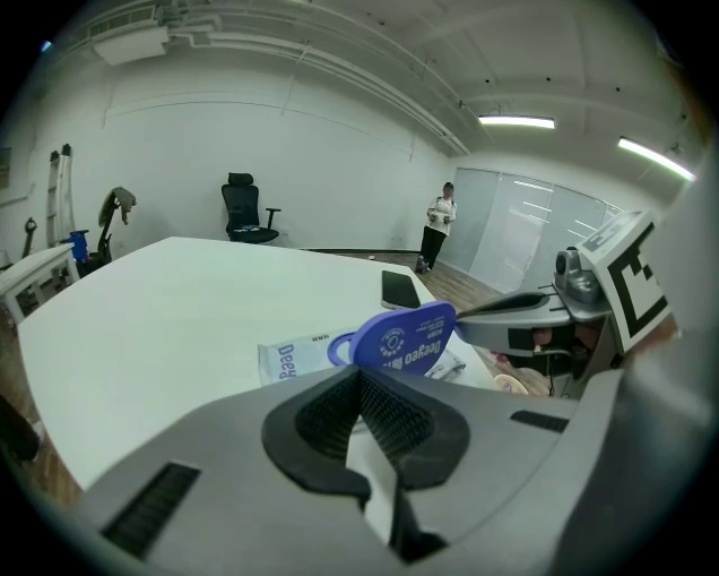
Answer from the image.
(1) Need the closer of the office chair at (x=245, y=212) and the person at (x=436, y=225) to the camera.
a. the person
b. the office chair
Solution: b
(2) Estimate depth: the pack at (x=295, y=359).
a. 0.16 metres
b. 0.09 metres
Solution: a
(3) Based on this photo, what's the distance between the spot at pixel (x=291, y=302) and the pack at (x=295, y=359)?
a. 0.12 metres
b. 0.24 metres
Solution: a
(4) Would you say the spot at pixel (x=436, y=295) lies more than 0.9 metres from where the camera is?
a. No
b. Yes
Solution: b
(5) What distance is the spot at pixel (x=254, y=234) from the camera at?
a. 1.75 metres
b. 3.82 metres
Solution: a
